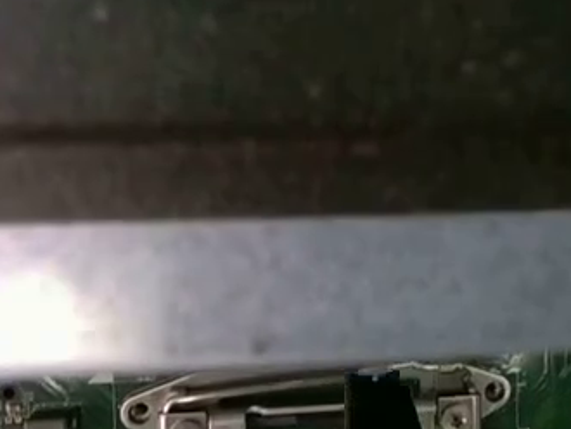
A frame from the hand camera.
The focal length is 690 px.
What is the depth value of the spot at pixel [507, 305]? Measure in cm. A rough figure will do. Answer in JSON. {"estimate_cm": 3}
What is the depth value of the spot at pixel [532, 426]? Measure in cm. A rough figure will do. Answer in JSON. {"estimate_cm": 19}
What is the depth value of the spot at pixel [459, 402]? Measure in cm. A rough figure will do. Answer in JSON. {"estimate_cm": 18}
What is the depth value of the spot at pixel [516, 234]? Measure in cm. A rough figure will do. Answer in JSON. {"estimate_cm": 3}
What is the depth value of the spot at pixel [464, 42]? Measure in cm. A rough figure will do. Answer in JSON. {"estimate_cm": 3}
What is the depth value of the spot at pixel [229, 201]? Measure in cm. A rough figure will do. Answer in JSON. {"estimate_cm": 3}
Would you say the spot at pixel [205, 196] lies more than 2 cm from where the camera is? Answer in JSON. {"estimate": true}
